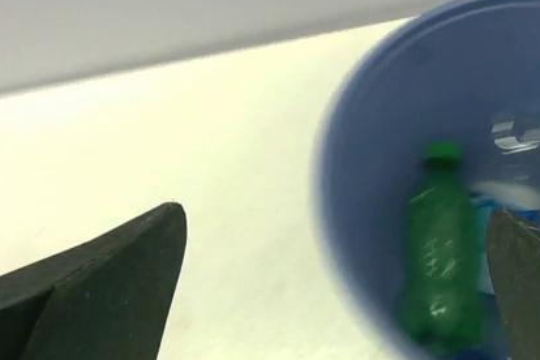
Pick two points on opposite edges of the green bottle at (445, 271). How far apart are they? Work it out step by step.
Physical size ~ 16.2 cm
Edges: (437, 353), (458, 144)
Size in pixels = sqrt((458 - 437)**2 + (353 - 144)**2) = 210 px
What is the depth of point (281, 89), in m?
0.646
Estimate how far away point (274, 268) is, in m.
0.541
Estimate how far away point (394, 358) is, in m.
0.483
